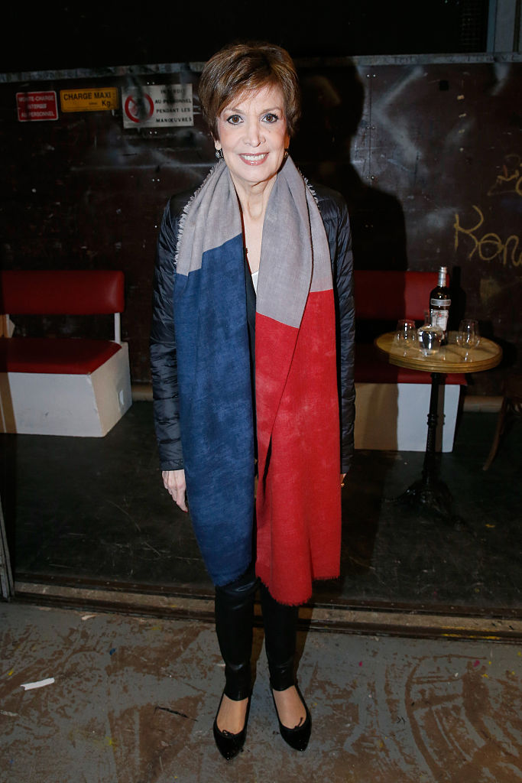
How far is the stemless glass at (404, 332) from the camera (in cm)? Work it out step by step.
Edge pixels: (405, 319), (405, 346)
True size ≈ 14.1 cm
Size in pixels = 346 − 319 = 27 px
Focal length ≈ 570 px
Distance = focal length × true size ÷ size in pixels = 570 × 14.1 ÷ 27 = 297.7 cm
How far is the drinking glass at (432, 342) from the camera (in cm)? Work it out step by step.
Edge pixels: (430, 325), (430, 354)
True size ≈ 14.3 cm
Size in pixels = 354 − 325 = 29 px
Distance = focal length × true size ÷ size in pixels = 570 × 14.3 ÷ 29 = 281.1 cm
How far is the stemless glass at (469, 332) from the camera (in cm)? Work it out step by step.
Edge pixels: (467, 319), (467, 348)
True size ≈ 14.8 cm
Size in pixels = 348 − 319 = 29 px
Distance = focal length × true size ÷ size in pixels = 570 × 14.8 ÷ 29 = 290.9 cm
